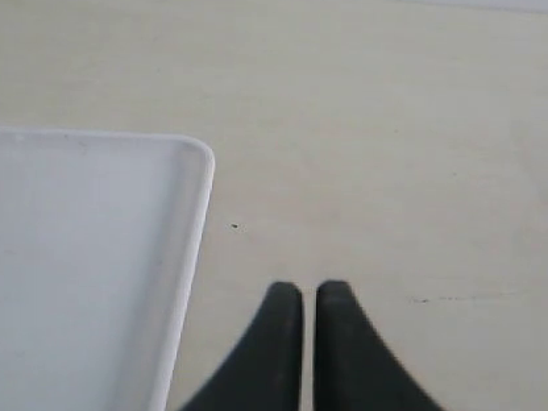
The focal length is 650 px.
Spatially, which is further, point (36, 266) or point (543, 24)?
point (543, 24)

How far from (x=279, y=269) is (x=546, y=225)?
0.171m

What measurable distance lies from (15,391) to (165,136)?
0.194m

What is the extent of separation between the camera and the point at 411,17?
62.5cm

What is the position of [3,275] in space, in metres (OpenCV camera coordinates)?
(-0.144, 0.037, 0.364)

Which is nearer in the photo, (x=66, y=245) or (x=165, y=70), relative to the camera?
(x=66, y=245)

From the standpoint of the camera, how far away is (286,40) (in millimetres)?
583

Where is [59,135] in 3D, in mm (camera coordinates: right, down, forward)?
(-144, -48, 450)

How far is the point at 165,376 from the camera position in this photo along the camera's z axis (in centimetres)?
31.5

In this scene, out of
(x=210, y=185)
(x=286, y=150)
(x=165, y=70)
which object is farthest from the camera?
(x=165, y=70)

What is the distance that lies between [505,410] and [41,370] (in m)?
0.216

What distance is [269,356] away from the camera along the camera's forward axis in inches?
3.53

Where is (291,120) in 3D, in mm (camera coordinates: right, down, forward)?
(13, -64, 483)

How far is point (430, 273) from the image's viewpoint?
0.368m

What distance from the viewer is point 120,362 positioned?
0.323 metres

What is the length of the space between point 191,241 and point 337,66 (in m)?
0.245

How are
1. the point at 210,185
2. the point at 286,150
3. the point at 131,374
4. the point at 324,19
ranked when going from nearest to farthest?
the point at 131,374, the point at 210,185, the point at 286,150, the point at 324,19

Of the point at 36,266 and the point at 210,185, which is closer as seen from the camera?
the point at 36,266

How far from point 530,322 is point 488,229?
70 millimetres

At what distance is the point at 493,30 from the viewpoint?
608 mm

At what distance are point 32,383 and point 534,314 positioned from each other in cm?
25.3

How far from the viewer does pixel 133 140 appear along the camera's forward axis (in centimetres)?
45.0

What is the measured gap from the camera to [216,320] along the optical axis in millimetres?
342
